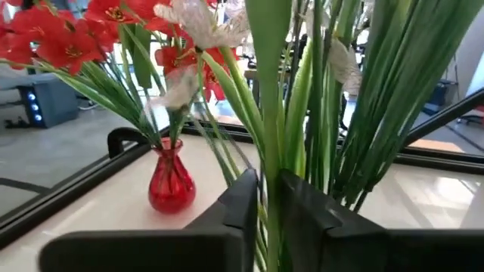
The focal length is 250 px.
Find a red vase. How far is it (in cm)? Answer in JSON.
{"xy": [172, 185], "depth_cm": 35.1}
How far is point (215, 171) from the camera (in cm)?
47.7
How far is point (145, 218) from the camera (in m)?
0.348
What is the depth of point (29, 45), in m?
0.178
